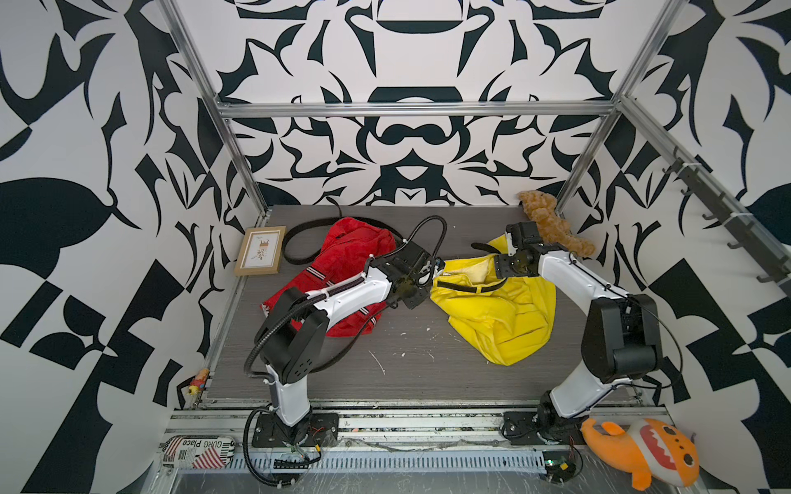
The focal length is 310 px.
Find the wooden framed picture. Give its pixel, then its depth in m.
(261, 250), 1.080 m
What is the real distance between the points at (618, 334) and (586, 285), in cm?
9.3
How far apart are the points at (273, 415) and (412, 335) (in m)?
0.407
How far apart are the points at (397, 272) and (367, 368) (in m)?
0.351
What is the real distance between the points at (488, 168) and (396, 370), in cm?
76.3
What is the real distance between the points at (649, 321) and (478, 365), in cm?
46.8
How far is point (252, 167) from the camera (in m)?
1.112
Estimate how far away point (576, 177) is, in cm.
112.9
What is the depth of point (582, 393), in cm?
57.3
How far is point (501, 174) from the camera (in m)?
1.155
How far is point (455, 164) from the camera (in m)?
1.118
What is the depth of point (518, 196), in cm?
120.7
